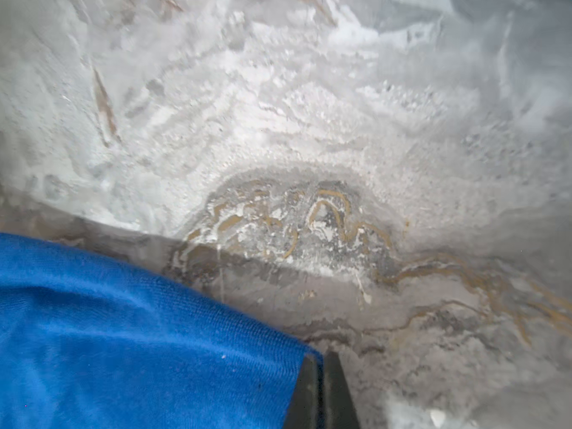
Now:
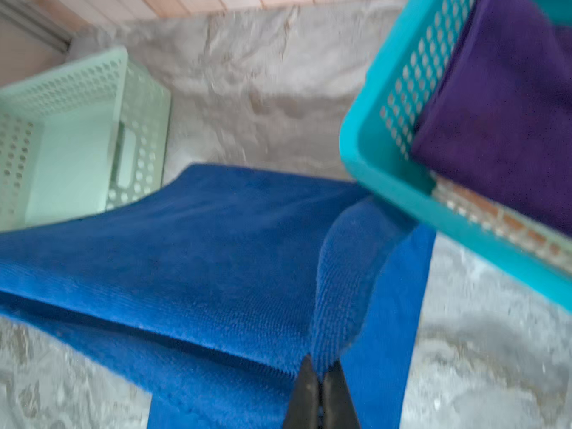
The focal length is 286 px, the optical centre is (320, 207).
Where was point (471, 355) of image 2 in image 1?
[522, 307]
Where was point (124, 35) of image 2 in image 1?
out of view
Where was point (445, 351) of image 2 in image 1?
[457, 302]
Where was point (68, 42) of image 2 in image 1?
out of view
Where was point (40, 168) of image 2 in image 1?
out of view
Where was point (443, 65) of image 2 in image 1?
out of view
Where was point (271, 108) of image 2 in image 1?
out of view
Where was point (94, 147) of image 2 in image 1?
out of view
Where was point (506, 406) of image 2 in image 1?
out of view
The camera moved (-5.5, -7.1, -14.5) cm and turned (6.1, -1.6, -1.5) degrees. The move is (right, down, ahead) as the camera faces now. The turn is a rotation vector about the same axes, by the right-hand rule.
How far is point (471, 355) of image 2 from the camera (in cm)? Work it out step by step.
In image 1: (522, 307)
Lens distortion: small, but non-square pixels can throw off triangulation
Estimated depth: about 23.9 cm
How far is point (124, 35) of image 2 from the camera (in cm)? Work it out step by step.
In image 1: out of view, so can't triangulate
Estimated depth: about 49.0 cm
